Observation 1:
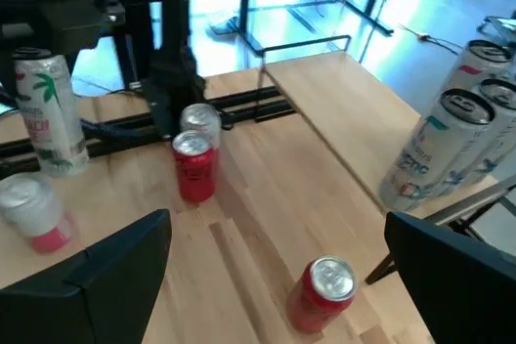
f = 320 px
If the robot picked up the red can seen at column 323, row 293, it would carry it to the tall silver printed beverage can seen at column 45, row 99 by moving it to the left in the frame.
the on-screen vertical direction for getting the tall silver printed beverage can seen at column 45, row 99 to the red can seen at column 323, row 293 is down
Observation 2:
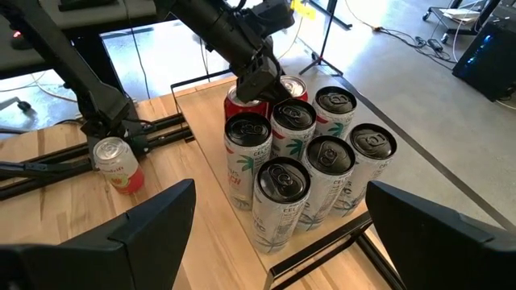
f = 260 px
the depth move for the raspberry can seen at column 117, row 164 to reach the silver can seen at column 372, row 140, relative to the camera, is closer
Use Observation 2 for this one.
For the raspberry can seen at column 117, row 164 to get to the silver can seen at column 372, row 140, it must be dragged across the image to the right.
